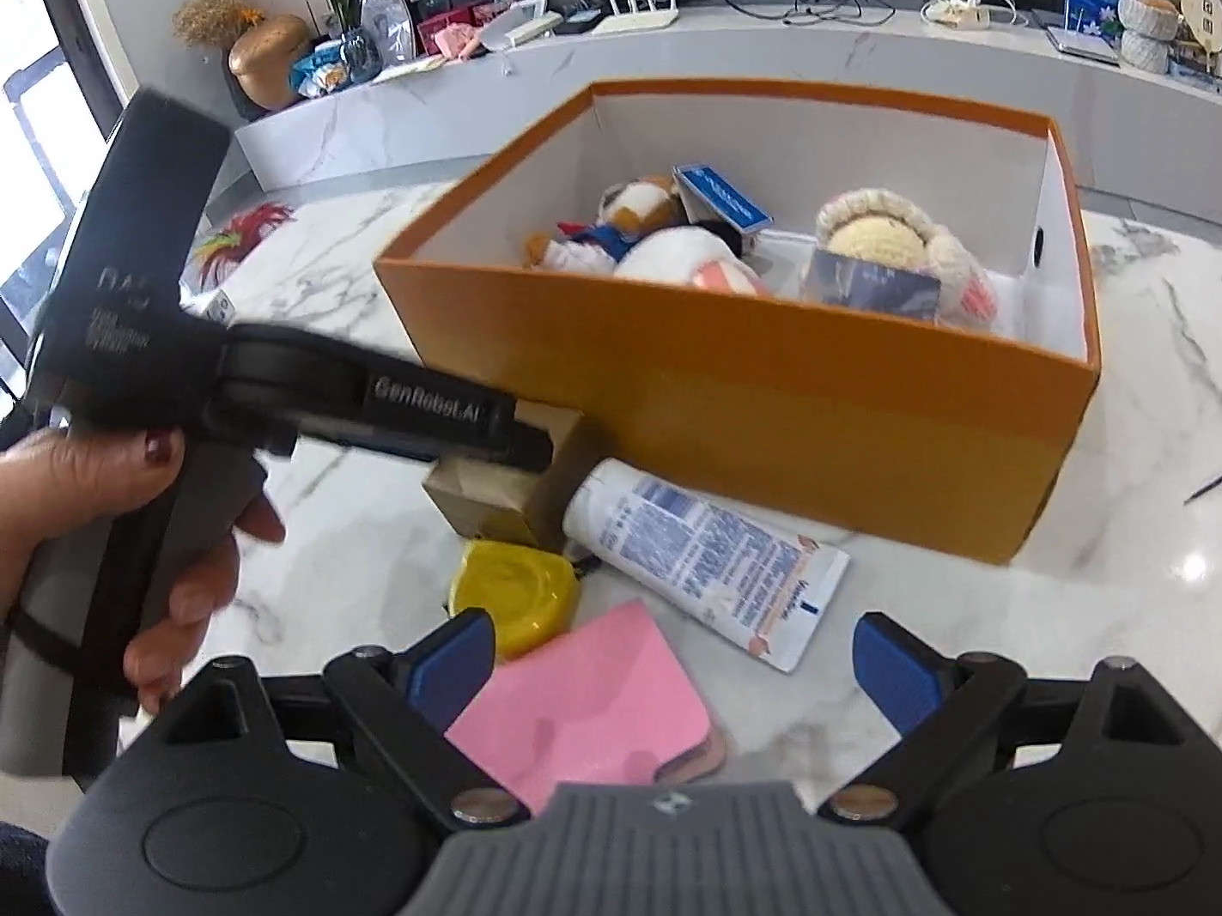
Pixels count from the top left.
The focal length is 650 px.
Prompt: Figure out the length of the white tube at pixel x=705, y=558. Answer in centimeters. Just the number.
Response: 11

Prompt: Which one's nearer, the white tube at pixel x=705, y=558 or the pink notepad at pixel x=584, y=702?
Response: pink notepad

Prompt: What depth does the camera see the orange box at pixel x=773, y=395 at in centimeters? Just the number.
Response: 22

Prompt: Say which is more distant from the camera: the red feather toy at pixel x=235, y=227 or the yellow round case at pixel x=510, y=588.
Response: red feather toy

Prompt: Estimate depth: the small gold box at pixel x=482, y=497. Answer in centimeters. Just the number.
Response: 25

